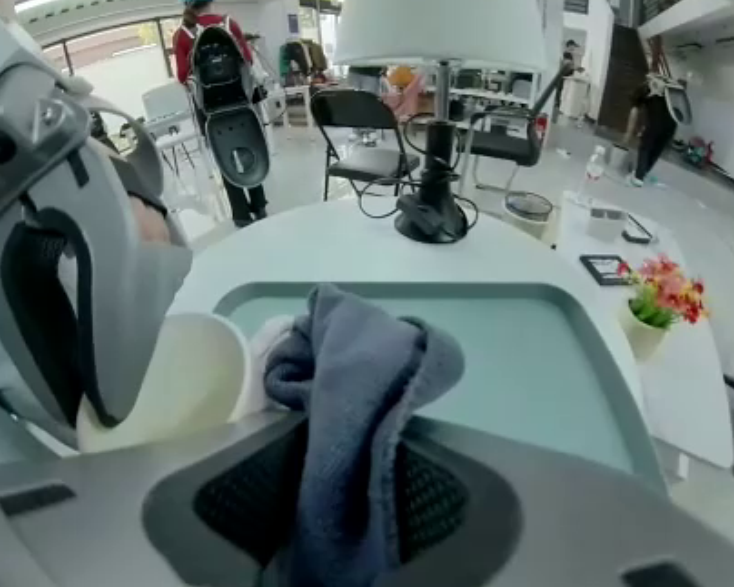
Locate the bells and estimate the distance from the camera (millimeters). I can't tell, because I don't see any bells.
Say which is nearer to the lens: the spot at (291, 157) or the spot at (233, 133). The spot at (233, 133).
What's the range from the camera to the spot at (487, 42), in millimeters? Roughly 152 millimetres.
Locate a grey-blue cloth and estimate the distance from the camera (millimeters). (357, 397), 87 millimetres
